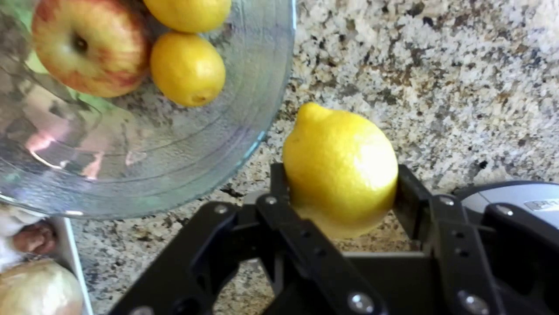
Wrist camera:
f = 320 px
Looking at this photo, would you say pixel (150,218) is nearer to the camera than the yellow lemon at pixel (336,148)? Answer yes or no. No
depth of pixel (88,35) 227 mm
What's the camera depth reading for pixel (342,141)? 146 mm
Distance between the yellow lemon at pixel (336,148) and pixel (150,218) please 314 mm
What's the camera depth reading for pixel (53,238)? 361 mm
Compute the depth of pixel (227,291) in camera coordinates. 448 mm
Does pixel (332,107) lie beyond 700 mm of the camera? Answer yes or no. No
